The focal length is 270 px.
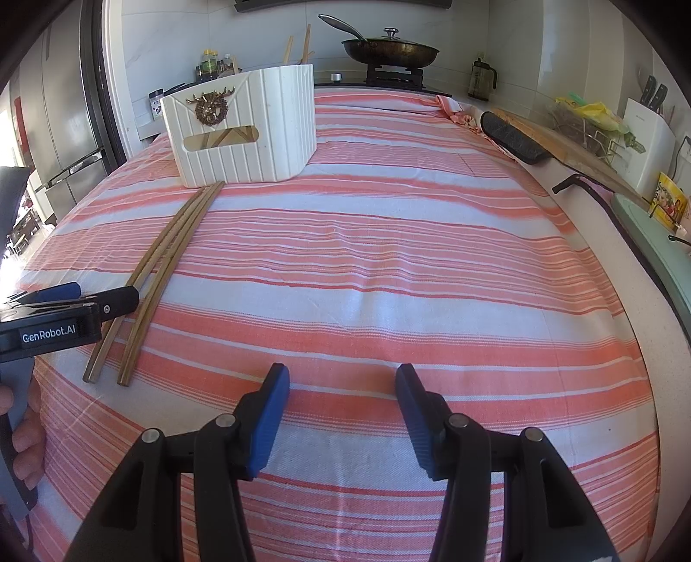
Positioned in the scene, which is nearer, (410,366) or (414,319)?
(410,366)

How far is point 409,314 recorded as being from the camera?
0.478 ft

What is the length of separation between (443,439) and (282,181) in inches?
10.52

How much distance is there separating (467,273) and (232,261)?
0.536 ft

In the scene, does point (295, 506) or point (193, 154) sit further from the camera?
point (193, 154)

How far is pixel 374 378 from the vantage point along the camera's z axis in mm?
122

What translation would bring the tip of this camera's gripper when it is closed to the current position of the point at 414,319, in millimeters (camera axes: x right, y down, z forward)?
(40, -25, 14)

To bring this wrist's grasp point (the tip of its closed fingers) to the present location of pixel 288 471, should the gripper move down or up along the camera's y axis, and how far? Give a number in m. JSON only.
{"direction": "down", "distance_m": 0.037}

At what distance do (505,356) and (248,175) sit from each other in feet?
0.911

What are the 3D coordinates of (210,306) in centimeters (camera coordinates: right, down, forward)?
(-8.0, 0.4, 15.0)

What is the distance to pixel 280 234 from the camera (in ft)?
0.636

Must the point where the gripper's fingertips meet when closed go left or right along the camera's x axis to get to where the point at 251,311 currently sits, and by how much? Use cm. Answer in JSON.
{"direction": "left", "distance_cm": 5.3}

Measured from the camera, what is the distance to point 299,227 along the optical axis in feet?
0.651

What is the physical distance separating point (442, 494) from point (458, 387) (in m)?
0.053

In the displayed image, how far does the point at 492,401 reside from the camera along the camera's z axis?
11.0 centimetres

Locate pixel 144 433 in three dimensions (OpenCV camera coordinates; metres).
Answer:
(-0.065, 0.044, 0.061)

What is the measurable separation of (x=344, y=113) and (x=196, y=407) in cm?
58.9

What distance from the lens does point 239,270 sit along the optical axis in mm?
169

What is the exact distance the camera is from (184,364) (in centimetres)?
12.4

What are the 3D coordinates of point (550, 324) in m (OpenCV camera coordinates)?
(0.140, 0.017, 0.135)

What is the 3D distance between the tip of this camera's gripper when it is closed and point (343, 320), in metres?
0.029

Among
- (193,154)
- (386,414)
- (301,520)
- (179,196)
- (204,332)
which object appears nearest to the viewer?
(301,520)

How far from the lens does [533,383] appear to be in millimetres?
113

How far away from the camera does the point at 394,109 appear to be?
1.632 feet

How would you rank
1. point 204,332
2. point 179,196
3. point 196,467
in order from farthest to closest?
1. point 179,196
2. point 204,332
3. point 196,467

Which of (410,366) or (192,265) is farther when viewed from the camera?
(192,265)

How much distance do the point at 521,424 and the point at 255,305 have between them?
0.162 meters
